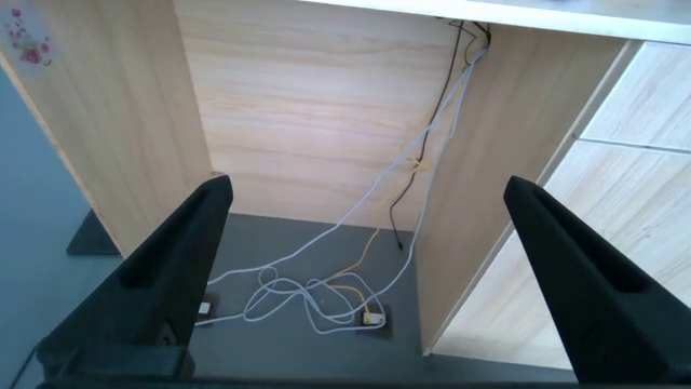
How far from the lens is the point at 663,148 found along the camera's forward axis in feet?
1.512

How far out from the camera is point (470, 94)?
0.875m

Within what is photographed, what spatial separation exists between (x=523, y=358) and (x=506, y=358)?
0.042 metres

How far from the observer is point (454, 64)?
34.32 inches

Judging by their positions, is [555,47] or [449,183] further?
[449,183]

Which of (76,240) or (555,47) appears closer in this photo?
(555,47)

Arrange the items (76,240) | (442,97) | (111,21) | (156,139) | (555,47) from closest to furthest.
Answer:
1. (555,47)
2. (111,21)
3. (156,139)
4. (442,97)
5. (76,240)

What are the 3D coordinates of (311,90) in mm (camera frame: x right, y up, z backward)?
(-91, 292, -958)

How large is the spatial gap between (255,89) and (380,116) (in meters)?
0.348

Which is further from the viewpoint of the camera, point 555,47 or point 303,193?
point 303,193

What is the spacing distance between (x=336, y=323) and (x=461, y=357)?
36.8 cm

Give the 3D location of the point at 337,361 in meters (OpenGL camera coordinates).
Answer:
(-0.024, -0.460, -1.022)

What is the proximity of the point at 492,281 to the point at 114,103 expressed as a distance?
0.802m

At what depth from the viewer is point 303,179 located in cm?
118.9

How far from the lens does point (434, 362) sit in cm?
103.9

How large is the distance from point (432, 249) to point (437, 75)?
0.483m

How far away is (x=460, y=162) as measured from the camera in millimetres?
898

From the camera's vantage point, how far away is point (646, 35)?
378mm

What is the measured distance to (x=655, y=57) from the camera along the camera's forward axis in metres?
0.384

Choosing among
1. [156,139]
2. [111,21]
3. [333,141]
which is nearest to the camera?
[111,21]

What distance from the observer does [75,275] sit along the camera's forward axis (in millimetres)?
1112

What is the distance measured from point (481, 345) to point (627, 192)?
0.576 m

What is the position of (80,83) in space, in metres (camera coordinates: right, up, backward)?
(-0.435, 0.190, -0.587)
